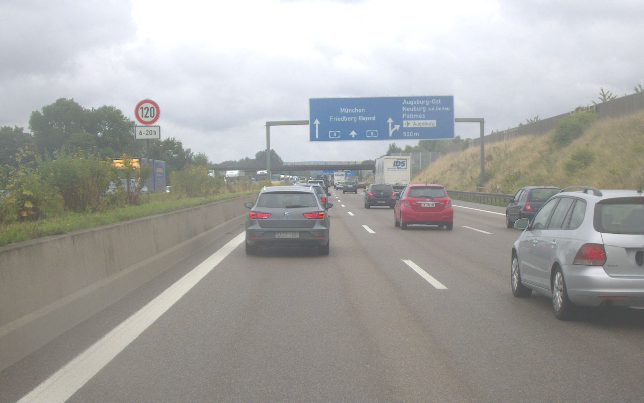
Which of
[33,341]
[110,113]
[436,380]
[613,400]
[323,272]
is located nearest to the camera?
[613,400]

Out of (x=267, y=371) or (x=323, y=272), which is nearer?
(x=267, y=371)

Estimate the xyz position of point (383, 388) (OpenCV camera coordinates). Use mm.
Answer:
(472, 1397, 8470)

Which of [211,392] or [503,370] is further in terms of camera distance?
[503,370]

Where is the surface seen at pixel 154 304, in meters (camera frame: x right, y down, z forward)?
(-2.04, 1.30, 14.12)

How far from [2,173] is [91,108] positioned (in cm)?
1699

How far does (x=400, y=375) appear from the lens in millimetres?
9032

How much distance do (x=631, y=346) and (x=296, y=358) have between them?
323cm

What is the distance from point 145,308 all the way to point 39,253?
3.11 meters

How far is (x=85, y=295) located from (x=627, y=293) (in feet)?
18.2

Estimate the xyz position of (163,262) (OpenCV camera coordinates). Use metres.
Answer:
(-2.42, 1.00, 17.80)

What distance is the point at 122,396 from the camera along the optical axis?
320 inches

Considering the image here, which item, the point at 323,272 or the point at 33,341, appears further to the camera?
the point at 323,272

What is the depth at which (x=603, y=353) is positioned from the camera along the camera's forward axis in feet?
34.2

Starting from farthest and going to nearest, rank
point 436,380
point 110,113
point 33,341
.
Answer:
point 110,113 → point 33,341 → point 436,380

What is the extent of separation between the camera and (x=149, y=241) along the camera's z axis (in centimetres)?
1723

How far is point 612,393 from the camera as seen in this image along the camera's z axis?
832cm

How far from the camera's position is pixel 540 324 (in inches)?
485

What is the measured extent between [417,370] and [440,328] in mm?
2801

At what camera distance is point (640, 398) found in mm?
8237

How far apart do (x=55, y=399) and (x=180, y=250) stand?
1225 centimetres

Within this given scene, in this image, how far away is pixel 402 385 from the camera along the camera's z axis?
873 centimetres

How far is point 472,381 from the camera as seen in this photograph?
29.1 ft
